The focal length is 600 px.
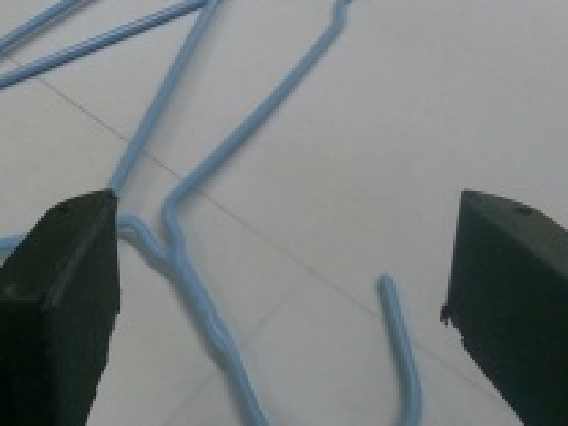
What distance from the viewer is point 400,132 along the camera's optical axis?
22.8cm

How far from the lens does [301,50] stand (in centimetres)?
25.3

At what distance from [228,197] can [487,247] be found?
125 millimetres

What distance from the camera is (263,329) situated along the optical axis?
177 mm

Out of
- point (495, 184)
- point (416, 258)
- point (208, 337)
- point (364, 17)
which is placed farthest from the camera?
point (364, 17)

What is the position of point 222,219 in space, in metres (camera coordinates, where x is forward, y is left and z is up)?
(0.200, 0.021, -0.002)

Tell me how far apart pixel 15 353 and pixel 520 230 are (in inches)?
2.68

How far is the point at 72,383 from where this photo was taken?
0.240 ft

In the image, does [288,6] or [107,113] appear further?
[288,6]

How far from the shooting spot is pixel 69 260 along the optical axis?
0.246 feet

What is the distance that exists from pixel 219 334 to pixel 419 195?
0.086 m

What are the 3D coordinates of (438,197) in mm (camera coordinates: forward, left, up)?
(210, -53, 5)

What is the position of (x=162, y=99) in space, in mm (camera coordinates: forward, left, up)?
(225, 47, 44)

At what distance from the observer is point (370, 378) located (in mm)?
170

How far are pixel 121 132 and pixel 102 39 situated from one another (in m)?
0.054

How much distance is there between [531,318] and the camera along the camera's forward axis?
0.266ft

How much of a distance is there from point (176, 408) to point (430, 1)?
213 mm

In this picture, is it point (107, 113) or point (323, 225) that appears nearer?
point (323, 225)

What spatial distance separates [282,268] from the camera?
0.190 m

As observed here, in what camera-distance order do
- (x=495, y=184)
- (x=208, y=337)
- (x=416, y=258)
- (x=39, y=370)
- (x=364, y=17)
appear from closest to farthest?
(x=39, y=370), (x=208, y=337), (x=416, y=258), (x=495, y=184), (x=364, y=17)

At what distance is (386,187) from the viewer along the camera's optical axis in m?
0.212

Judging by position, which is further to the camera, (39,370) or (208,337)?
(208,337)
